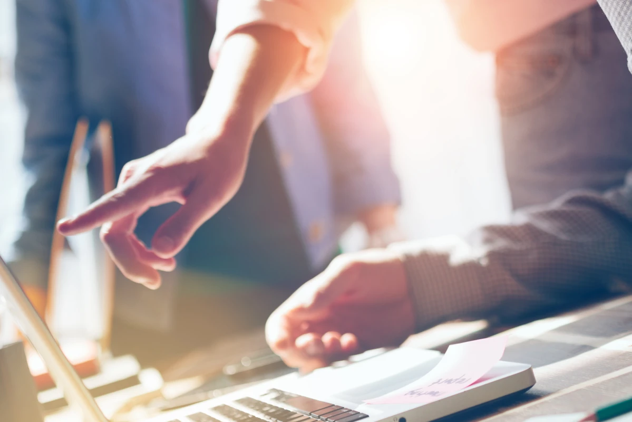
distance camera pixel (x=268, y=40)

0.629 meters

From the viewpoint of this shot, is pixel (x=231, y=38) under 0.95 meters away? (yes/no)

yes

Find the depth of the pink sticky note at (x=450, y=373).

0.437 meters

